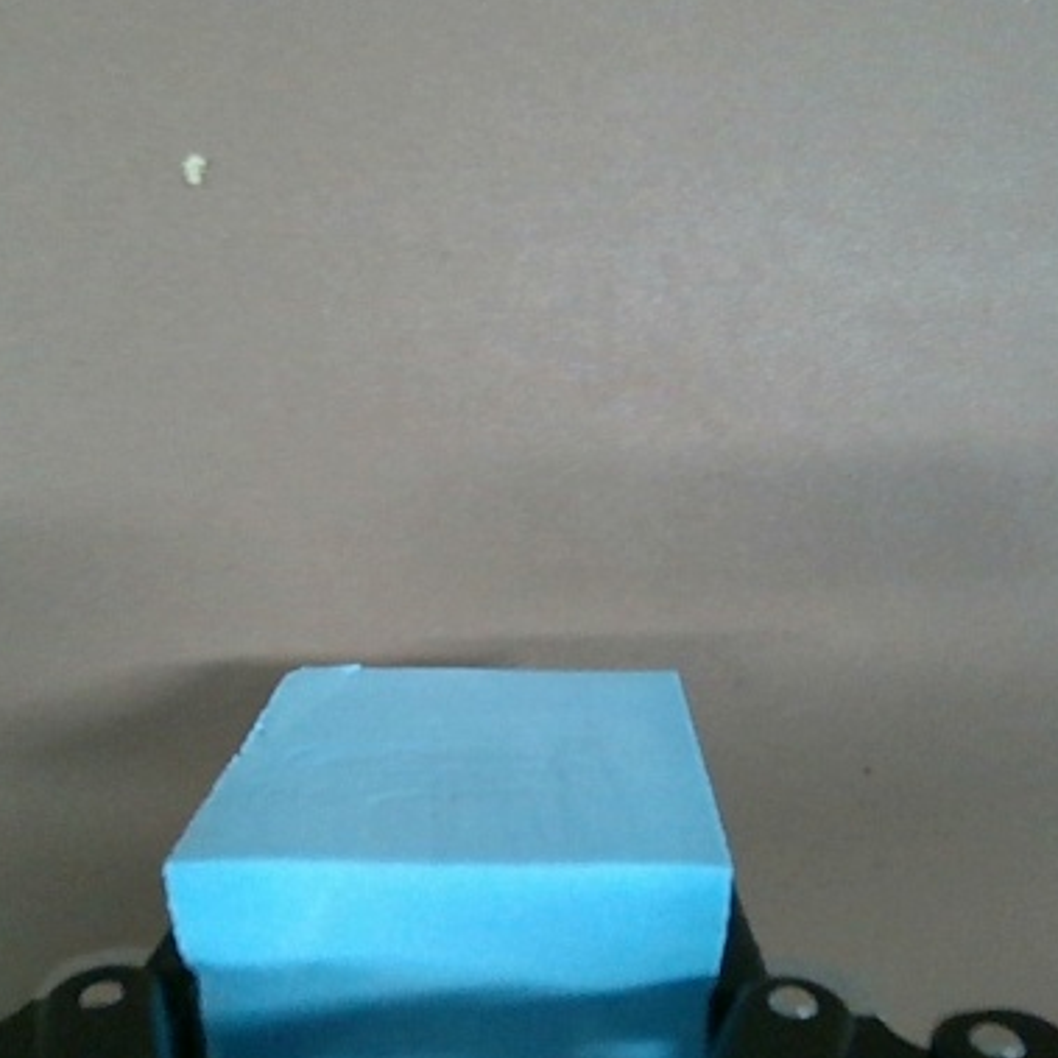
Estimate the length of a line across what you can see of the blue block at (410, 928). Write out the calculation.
Physical size ≈ 5.9 cm
Opposite edges: (177, 928), (724, 928)
Size in the image = 724 − 177 = 547 px
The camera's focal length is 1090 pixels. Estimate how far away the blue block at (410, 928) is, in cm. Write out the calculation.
Depth = focal length × physical size / size in the image = 1090 × 5.9 / 547 = 11.8 cm
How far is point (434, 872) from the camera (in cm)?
11.2
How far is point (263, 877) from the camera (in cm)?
11.2
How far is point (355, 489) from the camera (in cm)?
20.6
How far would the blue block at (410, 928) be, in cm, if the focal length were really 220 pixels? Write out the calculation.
Depth = focal length × physical size / size in the image = 220 × 5.9 / 547 = 2.4 cm
